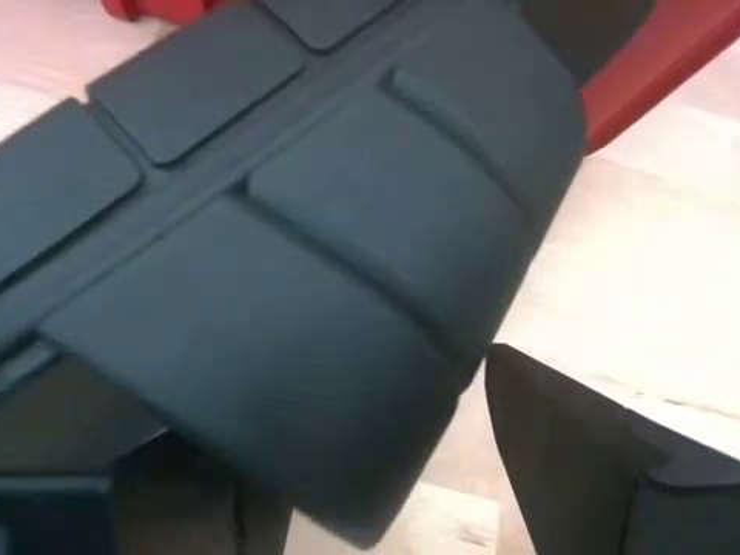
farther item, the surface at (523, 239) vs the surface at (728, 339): surface at (728, 339)
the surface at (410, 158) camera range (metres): 0.075
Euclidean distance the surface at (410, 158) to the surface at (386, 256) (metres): 0.016
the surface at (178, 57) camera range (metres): 0.075
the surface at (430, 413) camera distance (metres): 0.075
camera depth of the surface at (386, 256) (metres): 0.070
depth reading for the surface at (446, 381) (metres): 0.075
